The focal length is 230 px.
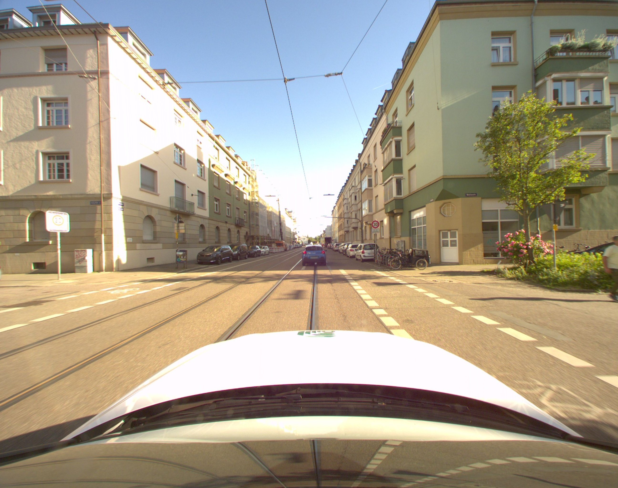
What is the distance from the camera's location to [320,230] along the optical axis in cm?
7588

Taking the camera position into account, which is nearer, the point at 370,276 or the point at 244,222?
the point at 370,276

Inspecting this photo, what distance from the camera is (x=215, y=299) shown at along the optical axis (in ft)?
21.4

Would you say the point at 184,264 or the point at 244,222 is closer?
the point at 184,264

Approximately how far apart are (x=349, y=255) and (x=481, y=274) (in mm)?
16096

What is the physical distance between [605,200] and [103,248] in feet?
98.2

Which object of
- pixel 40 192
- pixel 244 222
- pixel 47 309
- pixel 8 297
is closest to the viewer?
pixel 47 309

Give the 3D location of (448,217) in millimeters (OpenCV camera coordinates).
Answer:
(8293, -1520, 14224)

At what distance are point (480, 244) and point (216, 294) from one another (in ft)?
47.4

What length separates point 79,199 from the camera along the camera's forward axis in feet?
46.0

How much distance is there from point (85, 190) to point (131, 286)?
9.44 meters

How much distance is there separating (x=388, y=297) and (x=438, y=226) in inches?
416

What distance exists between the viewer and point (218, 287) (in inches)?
330

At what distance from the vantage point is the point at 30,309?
234 inches

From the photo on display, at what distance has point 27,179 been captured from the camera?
14110mm

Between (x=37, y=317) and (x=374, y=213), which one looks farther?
(x=374, y=213)

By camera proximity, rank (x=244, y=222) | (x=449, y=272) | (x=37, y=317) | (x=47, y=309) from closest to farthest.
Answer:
(x=37, y=317), (x=47, y=309), (x=449, y=272), (x=244, y=222)

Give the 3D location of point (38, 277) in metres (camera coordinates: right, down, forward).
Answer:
(-14.59, 1.86, 12.28)

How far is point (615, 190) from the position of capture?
13.6 metres

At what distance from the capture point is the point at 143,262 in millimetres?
16416

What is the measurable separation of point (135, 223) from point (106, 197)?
7.60 ft

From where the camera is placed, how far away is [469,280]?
8799 mm

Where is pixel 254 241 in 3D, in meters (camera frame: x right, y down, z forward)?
(-11.61, -0.18, 45.80)
